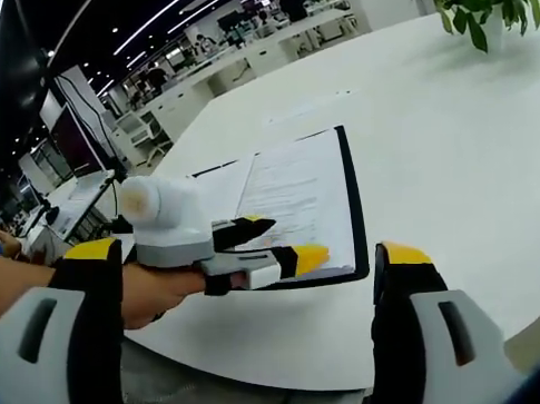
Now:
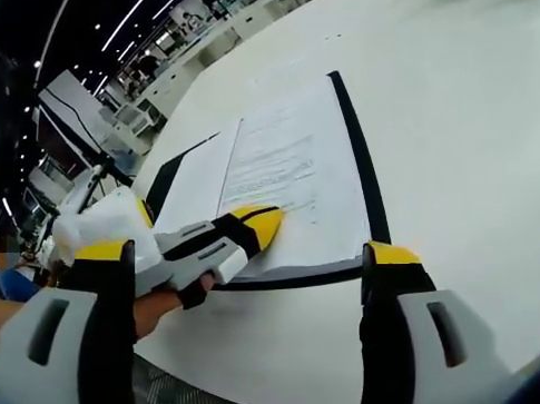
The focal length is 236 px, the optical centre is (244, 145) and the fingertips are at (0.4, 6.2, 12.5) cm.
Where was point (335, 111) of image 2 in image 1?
[338, 161]
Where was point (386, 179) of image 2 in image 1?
[370, 218]
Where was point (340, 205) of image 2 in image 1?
[333, 232]
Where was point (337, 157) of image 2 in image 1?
[335, 197]
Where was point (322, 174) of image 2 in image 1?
[322, 208]
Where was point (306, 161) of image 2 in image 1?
[311, 198]
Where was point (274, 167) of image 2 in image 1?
[282, 198]
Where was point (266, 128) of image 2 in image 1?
[278, 166]
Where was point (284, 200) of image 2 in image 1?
[289, 223]
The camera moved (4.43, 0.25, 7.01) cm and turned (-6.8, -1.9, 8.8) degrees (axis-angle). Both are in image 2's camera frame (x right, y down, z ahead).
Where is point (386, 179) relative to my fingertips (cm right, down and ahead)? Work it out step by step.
Same point in image 1: (370, 218)
Lens distortion: too large to triangulate
Depth by eye ≈ 18.6 cm
Right of the camera ≈ 13.1 cm
Down from the camera ≈ 3.1 cm
From the fingertips = (right, down, depth) - fingertips = (13.1, 3.1, 18.6) - (0.4, 6.2, 12.5) = (12.7, -3.1, 6.1) cm
Is that point where the fingertips would close? no
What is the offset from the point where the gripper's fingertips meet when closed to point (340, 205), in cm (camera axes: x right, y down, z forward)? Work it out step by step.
Same point in image 1: (333, 232)
Lens distortion: too large to triangulate
Depth by eye ≈ 19.2 cm
Right of the camera ≈ 8.5 cm
Down from the camera ≈ 5.3 cm
From the fingertips = (right, down, depth) - fingertips = (8.5, 5.3, 19.2) - (0.4, 6.2, 12.5) = (8.1, -0.9, 6.7) cm
Is that point where the fingertips would close? no
